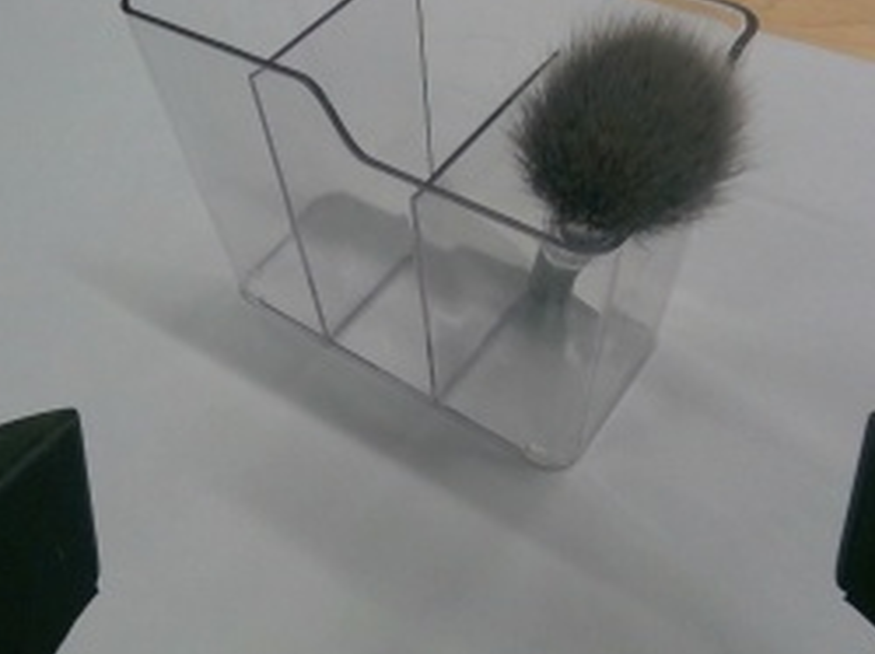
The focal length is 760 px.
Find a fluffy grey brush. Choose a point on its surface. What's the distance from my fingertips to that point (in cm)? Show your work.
Where the fingertips would meet: pixel (450, 460), depth ≈ 11.2 cm
Fluffy grey brush: pixel (624, 134), depth ≈ 9.3 cm
Forward = object depth - fingertip depth = 9.3 - 11.2 = -1.9 cm
Right of the fingertips ≈ 2.0 cm
Down from the fingertips ≈ -4.1 cm
Distance = sqrt(forward^2 + right^2 + down^2) = sqrt((-1.9)^2 + 2.0^2 + (-4.1)^2) = 4.9 cm
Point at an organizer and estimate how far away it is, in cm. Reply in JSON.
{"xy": [337, 61], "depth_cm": 18.2}
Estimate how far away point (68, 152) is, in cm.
31.0
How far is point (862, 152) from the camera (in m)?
0.262
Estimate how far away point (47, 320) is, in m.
0.261
